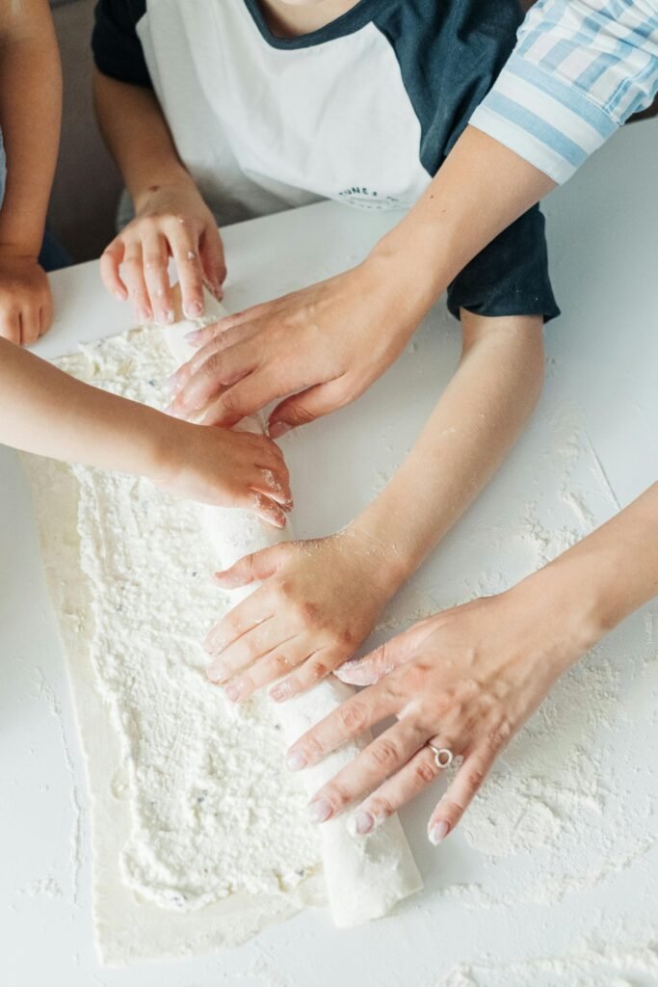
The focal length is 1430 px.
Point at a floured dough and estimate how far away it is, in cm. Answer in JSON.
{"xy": [162, 708], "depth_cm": 91.9}
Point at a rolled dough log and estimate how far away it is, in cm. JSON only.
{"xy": [342, 849], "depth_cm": 85.2}
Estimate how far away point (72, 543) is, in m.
0.99
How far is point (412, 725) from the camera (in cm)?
88.3
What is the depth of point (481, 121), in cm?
97.9
